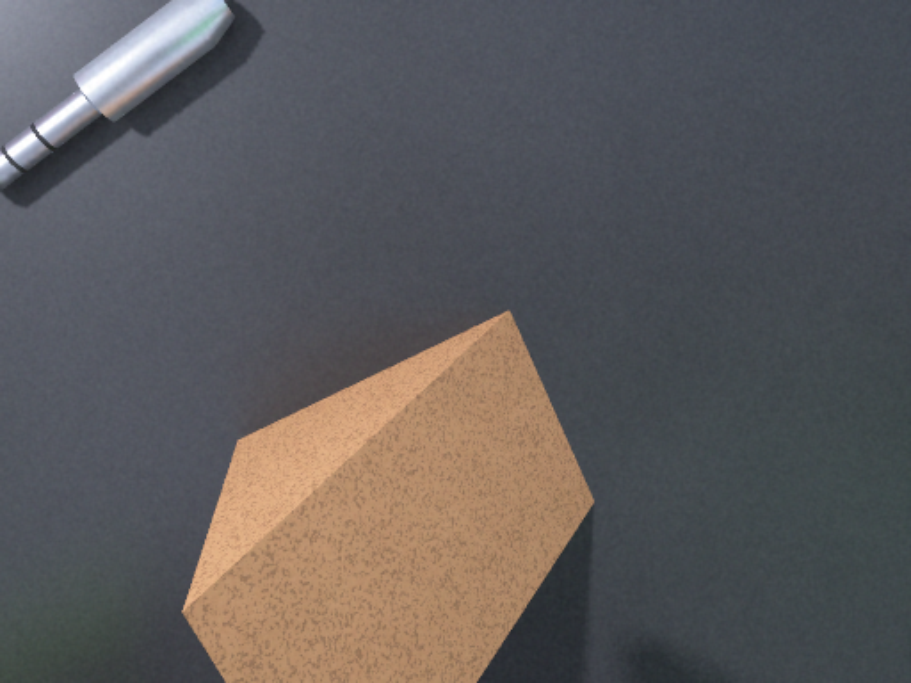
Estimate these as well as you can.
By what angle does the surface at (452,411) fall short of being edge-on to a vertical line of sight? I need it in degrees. 43 deg.
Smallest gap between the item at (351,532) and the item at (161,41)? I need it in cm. 7 cm.
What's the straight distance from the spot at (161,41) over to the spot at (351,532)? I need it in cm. 10 cm.
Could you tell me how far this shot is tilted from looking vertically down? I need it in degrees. 15 deg.
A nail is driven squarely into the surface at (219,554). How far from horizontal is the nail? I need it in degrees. 0 deg.
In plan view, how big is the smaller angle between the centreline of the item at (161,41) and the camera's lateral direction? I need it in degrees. 36 deg.
